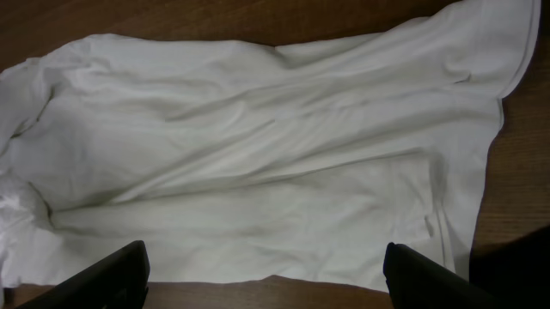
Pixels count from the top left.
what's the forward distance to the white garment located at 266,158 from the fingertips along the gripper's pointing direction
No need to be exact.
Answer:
6 in
